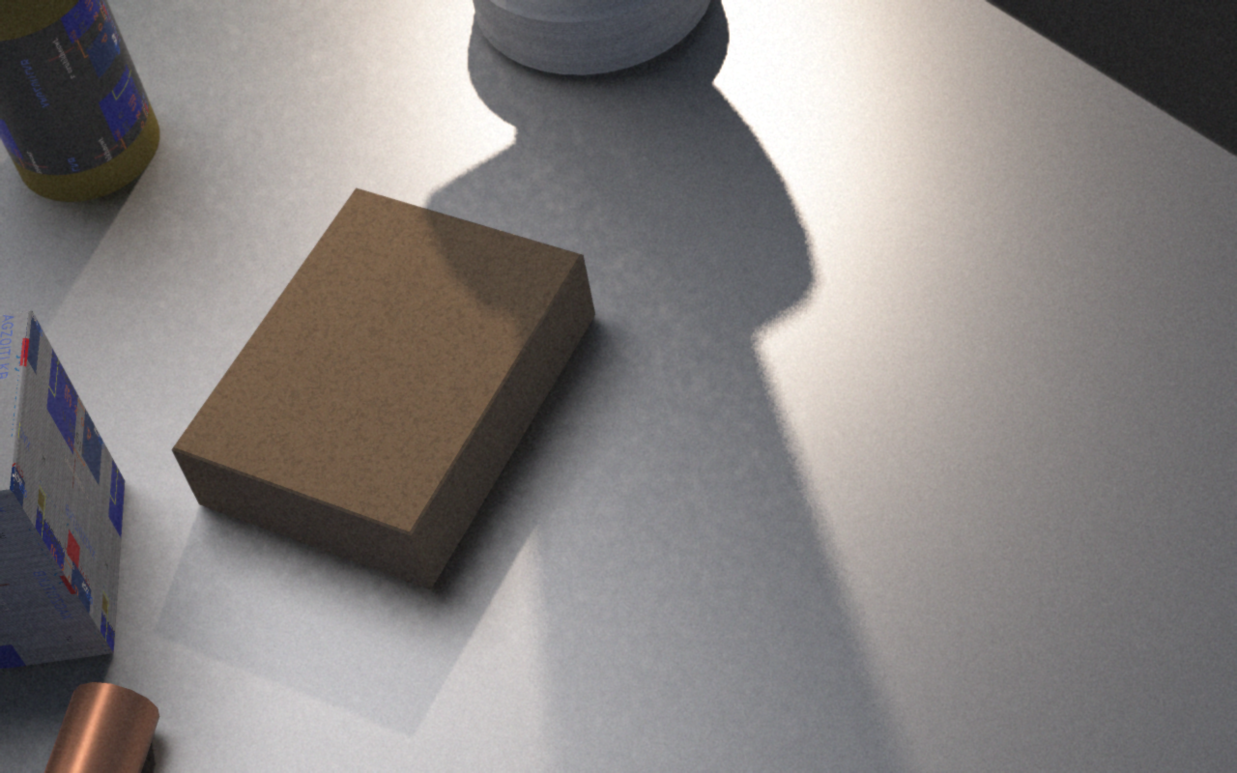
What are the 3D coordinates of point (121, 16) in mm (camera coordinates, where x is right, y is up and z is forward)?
(-202, 150, 851)

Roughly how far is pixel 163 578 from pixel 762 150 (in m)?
0.26

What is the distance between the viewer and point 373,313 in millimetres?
696

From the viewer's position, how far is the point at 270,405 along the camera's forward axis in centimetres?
67.8

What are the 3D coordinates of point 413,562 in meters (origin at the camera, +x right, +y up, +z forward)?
(-0.064, -0.055, 0.657)

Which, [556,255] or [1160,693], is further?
[556,255]

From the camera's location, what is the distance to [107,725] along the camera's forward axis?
62.3 centimetres

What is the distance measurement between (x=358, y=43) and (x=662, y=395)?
0.22 m

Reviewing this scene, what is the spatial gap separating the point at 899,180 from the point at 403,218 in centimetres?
17.7

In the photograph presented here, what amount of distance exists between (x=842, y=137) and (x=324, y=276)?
19.7 cm

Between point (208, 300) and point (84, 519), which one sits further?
point (208, 300)

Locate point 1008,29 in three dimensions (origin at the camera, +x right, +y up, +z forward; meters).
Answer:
(0.146, 0.134, 0.786)

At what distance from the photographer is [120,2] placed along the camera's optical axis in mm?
856

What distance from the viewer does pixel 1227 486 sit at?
2.151ft

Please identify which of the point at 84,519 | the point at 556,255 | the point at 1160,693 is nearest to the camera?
the point at 1160,693

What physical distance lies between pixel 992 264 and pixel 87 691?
330 mm

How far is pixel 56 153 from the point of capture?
2.525 feet

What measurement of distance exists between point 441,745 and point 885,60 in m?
0.32

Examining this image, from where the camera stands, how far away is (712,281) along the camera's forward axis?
2.396 ft

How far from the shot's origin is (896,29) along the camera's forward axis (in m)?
0.79

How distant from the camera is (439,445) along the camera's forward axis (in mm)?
660

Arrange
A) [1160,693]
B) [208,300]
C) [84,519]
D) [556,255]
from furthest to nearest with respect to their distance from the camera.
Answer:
[208,300] → [556,255] → [84,519] → [1160,693]

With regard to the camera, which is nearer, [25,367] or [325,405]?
[25,367]
